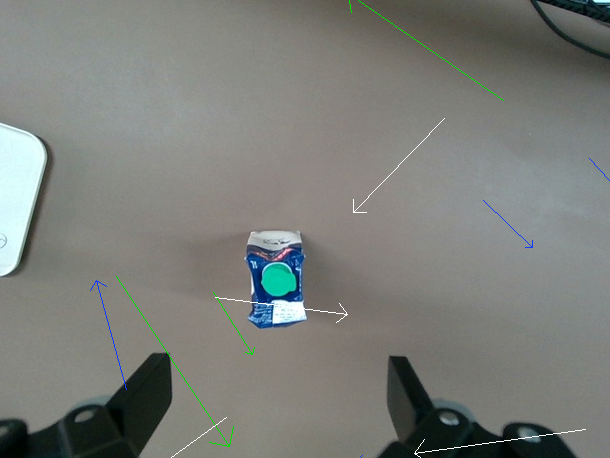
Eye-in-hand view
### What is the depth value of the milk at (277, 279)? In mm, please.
372 millimeters.

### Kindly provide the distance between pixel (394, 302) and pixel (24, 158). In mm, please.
593 millimeters.

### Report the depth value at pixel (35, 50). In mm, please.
520 millimeters.

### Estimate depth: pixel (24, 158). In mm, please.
530 millimeters.

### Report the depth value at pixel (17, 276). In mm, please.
555 millimeters.

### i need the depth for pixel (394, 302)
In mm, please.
586 millimeters.

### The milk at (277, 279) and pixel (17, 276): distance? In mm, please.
450 millimeters.

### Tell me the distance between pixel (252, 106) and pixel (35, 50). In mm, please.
315 millimeters.

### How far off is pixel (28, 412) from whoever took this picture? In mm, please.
580 millimeters.

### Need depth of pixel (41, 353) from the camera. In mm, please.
570 millimeters.

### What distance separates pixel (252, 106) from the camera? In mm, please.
542 millimeters.

